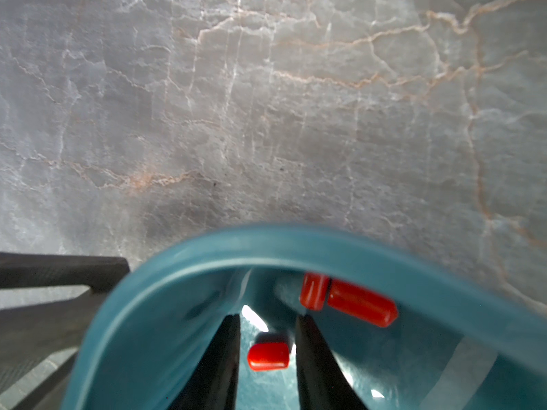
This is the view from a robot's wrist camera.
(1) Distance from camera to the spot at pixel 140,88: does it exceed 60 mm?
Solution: yes
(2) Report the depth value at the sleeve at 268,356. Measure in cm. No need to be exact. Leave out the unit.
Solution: 10
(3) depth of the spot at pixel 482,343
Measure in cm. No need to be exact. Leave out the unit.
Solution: 9
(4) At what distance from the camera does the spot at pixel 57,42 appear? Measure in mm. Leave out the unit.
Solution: 127
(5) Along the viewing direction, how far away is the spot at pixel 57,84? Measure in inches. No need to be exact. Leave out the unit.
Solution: 5
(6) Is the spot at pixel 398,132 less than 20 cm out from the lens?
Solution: yes
